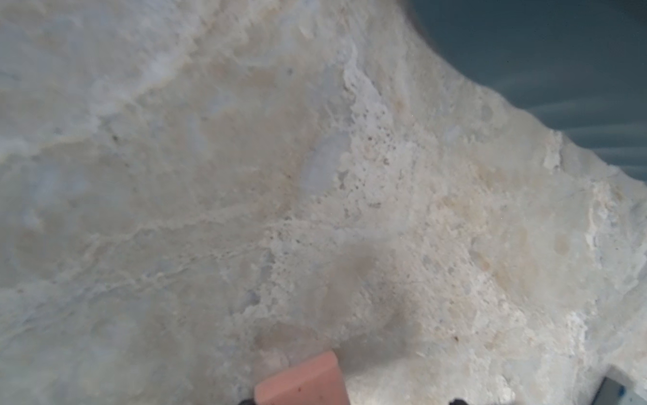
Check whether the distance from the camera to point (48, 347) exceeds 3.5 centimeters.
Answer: yep
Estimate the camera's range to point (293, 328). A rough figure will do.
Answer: about 10 centimeters
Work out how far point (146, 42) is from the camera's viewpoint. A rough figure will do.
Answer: about 9 centimeters
